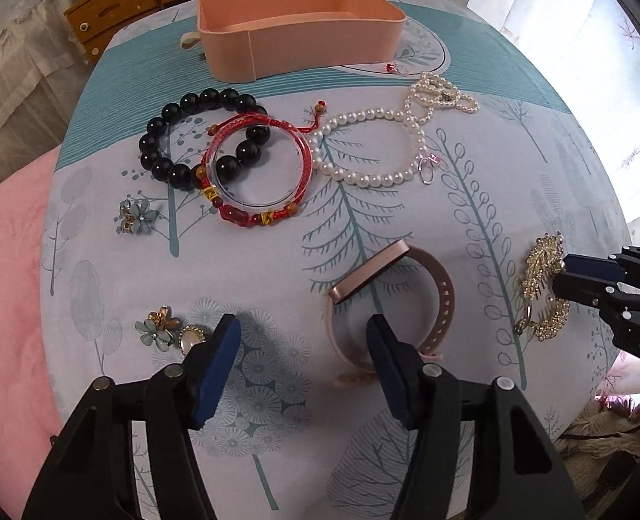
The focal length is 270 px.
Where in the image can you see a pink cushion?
(1,299)

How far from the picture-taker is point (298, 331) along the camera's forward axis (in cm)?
14.5

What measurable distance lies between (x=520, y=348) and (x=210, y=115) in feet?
1.001

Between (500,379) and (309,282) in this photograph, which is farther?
(309,282)

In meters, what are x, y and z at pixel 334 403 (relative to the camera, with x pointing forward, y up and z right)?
(0.136, -0.082, 0.009)

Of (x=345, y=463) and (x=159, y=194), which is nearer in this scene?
(x=345, y=463)

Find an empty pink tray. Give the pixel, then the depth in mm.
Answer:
(298, 32), 156 mm

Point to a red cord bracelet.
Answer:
(259,177)

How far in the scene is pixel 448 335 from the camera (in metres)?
0.149

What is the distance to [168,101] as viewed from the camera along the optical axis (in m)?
0.185

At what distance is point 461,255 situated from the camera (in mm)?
163

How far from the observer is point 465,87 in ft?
0.705

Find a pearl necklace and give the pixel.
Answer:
[397,131]

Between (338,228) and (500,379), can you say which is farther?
(338,228)

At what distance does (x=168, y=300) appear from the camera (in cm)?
14.3

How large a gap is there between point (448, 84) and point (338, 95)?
0.399ft

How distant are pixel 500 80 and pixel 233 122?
35.2 centimetres

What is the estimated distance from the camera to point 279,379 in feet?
0.450

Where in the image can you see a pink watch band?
(397,294)

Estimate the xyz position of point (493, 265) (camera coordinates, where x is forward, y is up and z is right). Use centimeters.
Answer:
(16.2, -0.6, 12.5)

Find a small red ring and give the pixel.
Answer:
(397, 67)

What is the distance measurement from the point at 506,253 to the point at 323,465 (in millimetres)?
192

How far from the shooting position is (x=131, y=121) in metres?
0.177
